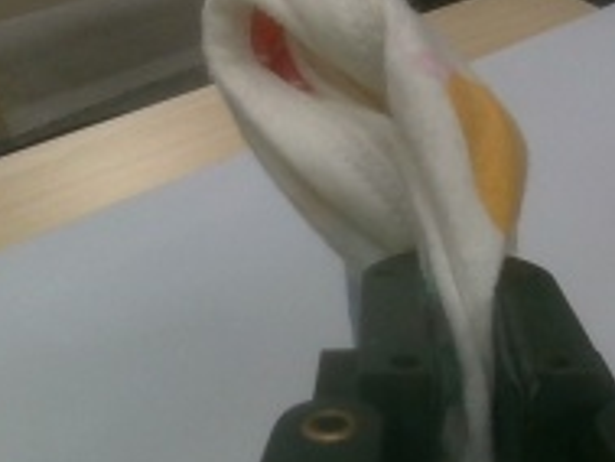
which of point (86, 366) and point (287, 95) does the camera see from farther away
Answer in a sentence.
Of point (86, 366) and point (287, 95), the more distant from the viewpoint is point (86, 366).
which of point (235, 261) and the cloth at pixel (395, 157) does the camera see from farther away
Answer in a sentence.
Of point (235, 261) and the cloth at pixel (395, 157), the more distant from the viewpoint is point (235, 261).
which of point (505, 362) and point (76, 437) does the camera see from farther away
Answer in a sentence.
Of point (505, 362) and point (76, 437), the more distant from the viewpoint is point (76, 437).
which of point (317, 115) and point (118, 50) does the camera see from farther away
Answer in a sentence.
Of point (317, 115) and point (118, 50), the more distant from the viewpoint is point (118, 50).
